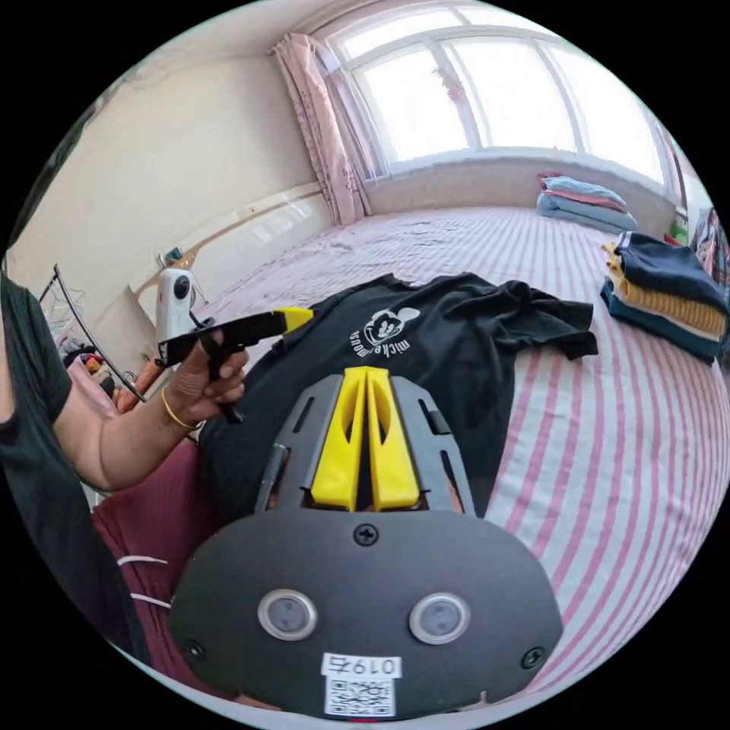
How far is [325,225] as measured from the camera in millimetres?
1678

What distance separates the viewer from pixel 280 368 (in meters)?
0.416

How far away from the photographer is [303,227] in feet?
5.074

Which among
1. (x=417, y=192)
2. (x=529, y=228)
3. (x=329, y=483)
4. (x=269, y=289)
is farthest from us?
(x=417, y=192)

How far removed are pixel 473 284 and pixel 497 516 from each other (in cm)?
43.3

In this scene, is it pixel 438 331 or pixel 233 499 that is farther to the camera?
pixel 438 331

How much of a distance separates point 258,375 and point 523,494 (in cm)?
49.1

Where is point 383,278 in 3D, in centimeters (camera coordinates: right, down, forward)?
(4.2, -25.5, 55.7)

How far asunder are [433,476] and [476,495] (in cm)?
15.6

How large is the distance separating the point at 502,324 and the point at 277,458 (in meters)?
0.356

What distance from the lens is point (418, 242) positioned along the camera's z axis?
2.419 feet

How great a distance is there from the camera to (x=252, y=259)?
1341 millimetres

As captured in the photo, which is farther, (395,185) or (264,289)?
(395,185)

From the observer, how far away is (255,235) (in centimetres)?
129.8

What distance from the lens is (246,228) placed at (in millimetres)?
1237

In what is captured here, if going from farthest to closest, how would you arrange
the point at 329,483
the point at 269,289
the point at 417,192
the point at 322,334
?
the point at 417,192, the point at 269,289, the point at 322,334, the point at 329,483

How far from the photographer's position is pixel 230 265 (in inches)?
48.54

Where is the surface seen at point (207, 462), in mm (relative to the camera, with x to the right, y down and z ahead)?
(-293, 167, 303)

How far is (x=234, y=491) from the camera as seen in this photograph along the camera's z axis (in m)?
0.241

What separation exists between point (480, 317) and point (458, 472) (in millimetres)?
335

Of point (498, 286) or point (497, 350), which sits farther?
point (498, 286)

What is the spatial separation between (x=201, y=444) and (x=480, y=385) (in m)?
0.508

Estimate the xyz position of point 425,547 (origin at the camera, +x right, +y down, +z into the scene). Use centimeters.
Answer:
(1.4, 4.3, 4.1)
